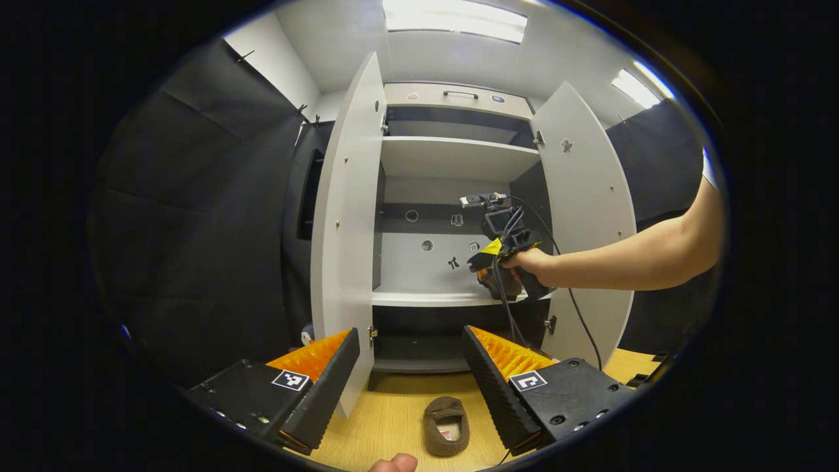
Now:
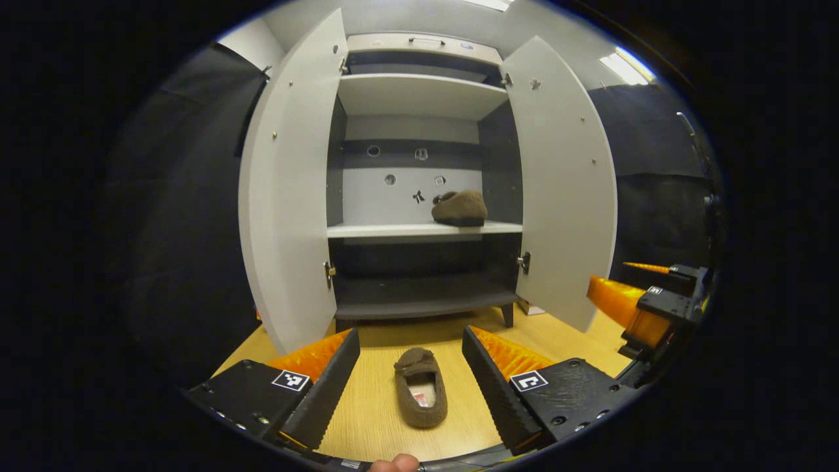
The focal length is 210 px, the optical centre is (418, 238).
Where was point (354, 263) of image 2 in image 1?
[392, 323]
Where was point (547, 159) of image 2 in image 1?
[577, 228]
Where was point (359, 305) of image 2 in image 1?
[394, 360]
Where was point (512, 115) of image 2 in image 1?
[545, 179]
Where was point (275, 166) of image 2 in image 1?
[334, 251]
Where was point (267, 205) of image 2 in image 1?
[328, 290]
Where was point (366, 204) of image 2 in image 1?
[404, 269]
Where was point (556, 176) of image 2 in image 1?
[584, 245]
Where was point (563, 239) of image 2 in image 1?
[587, 305]
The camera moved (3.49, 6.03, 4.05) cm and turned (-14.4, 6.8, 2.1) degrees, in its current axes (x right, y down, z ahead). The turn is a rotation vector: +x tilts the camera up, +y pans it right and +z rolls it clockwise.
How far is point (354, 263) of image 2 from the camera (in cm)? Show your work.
Match in image 1: (392, 323)
Lens distortion: too large to triangulate
Depth ~ 64.5 cm
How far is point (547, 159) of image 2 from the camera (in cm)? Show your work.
Match in image 1: (577, 228)
Lens distortion: too large to triangulate
Depth ~ 38.1 cm
